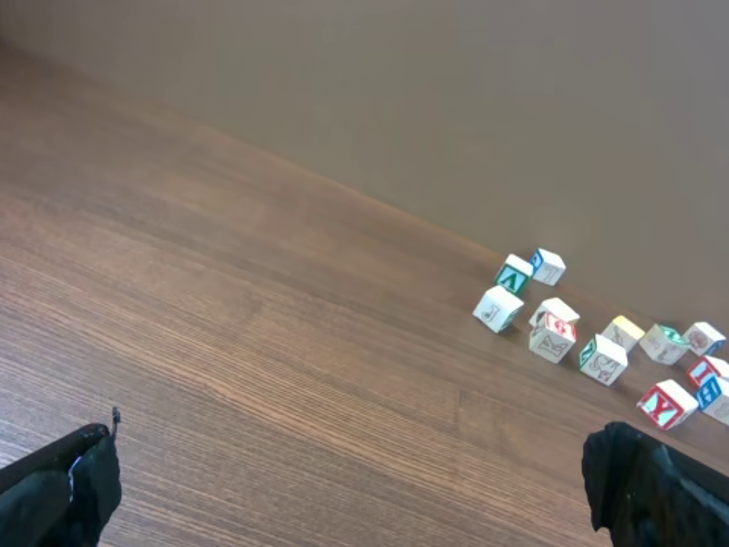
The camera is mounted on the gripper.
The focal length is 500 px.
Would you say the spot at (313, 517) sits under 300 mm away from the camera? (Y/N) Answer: Y
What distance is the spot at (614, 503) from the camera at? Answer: 90 mm
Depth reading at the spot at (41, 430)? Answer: 235 mm
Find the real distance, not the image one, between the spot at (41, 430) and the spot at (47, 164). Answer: 274 mm
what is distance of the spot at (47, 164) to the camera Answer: 417 mm
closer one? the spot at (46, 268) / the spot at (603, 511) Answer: The spot at (603, 511)
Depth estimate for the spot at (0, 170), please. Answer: 388 mm
